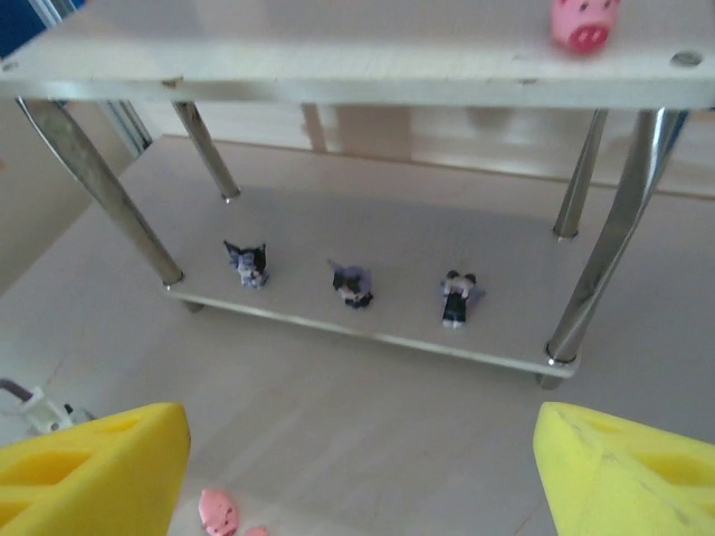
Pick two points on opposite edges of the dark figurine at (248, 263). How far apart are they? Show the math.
True size ~ 3.6 cm
Endpoints: (233, 265), (265, 261)
Size in the image = sqrt((265 - 233)**2 + (265 - 261)**2) = 32 px
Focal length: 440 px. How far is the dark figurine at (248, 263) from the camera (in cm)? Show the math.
Depth = focal length * true size / size in the image = 440 * 3.6 / 32 = 49.5 cm
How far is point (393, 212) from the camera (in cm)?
57.7
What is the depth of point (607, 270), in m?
0.316
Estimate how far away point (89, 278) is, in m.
0.682
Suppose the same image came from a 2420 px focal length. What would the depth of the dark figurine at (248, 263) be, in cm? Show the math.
Depth = focal length * true size / size in the image = 2420 * 3.6 / 32 = 272.2 cm
